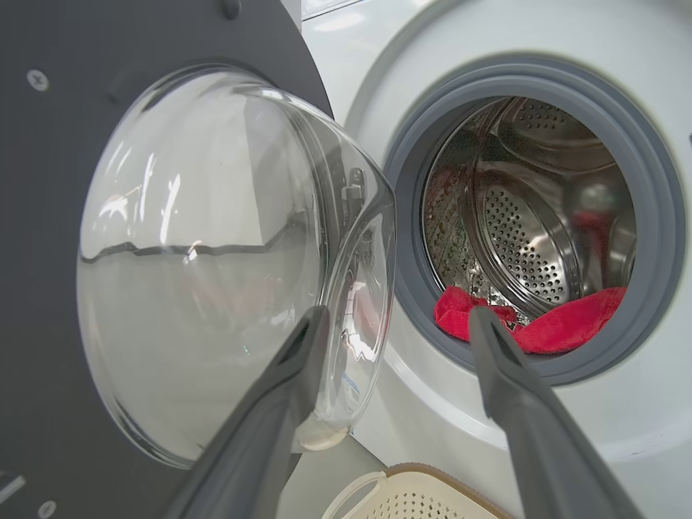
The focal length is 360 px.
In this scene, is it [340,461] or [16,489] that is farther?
[340,461]

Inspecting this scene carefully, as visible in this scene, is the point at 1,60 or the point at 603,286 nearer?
the point at 1,60

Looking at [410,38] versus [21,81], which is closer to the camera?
[21,81]

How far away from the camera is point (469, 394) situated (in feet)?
1.381

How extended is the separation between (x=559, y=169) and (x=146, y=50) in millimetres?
623

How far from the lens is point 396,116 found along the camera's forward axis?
0.399 metres

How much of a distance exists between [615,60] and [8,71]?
1.089 feet

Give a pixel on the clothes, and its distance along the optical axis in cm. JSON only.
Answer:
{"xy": [539, 328], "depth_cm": 37.7}

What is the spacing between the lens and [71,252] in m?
0.148

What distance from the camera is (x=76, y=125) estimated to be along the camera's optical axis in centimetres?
14.6

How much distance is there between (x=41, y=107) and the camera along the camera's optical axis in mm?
135

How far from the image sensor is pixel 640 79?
217 millimetres

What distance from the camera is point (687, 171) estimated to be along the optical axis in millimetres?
211

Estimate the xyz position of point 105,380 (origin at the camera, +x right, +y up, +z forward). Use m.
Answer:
(-0.105, -0.053, 0.165)

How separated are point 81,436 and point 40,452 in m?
0.017

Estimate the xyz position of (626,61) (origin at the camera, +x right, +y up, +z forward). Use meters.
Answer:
(0.196, 0.140, 0.220)

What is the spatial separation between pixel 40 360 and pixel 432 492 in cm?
47.8

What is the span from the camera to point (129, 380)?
0.562 feet
